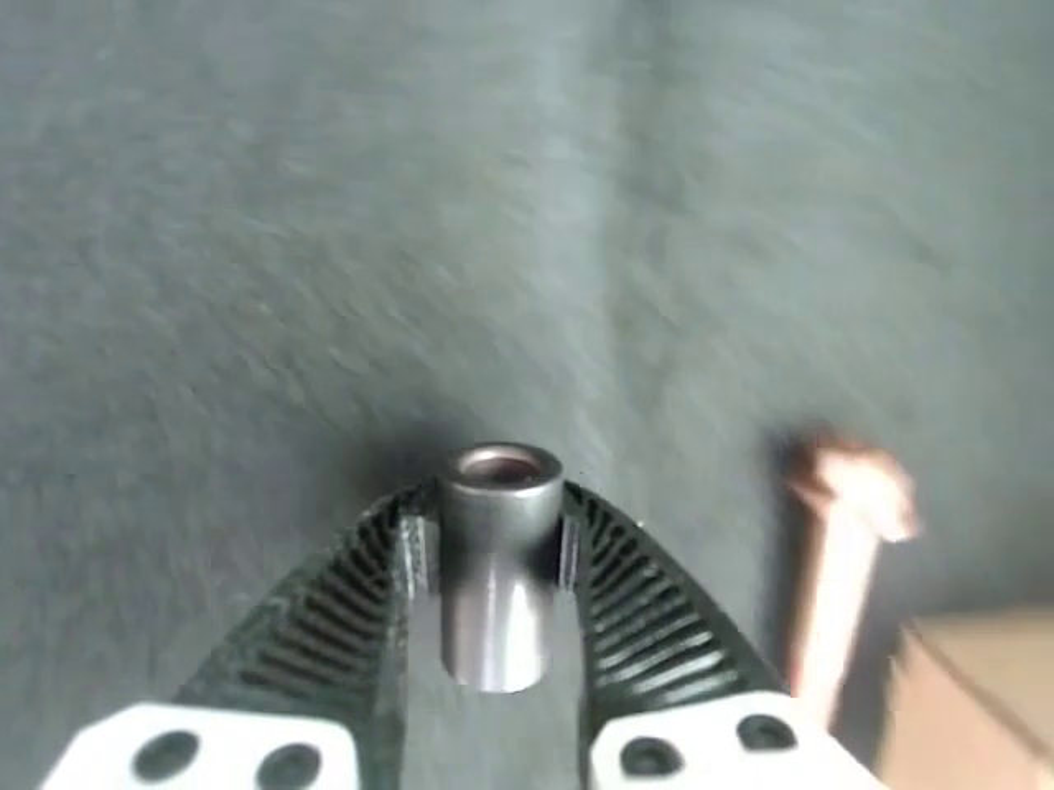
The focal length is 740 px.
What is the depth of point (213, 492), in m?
0.142
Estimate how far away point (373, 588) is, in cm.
10.2
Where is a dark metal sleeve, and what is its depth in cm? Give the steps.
Position in the image: (498, 568)
Opposite edges: (501, 443), (501, 692)
Size in the image = 692 - 443 = 249 px
Actual size ~ 4.3 cm
Distance = focal length * actual size / size in the image = 740 * 4.3 / 249 = 12.8 cm
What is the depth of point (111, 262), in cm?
12.7
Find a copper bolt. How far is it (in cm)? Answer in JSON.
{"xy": [840, 560], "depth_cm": 17.7}
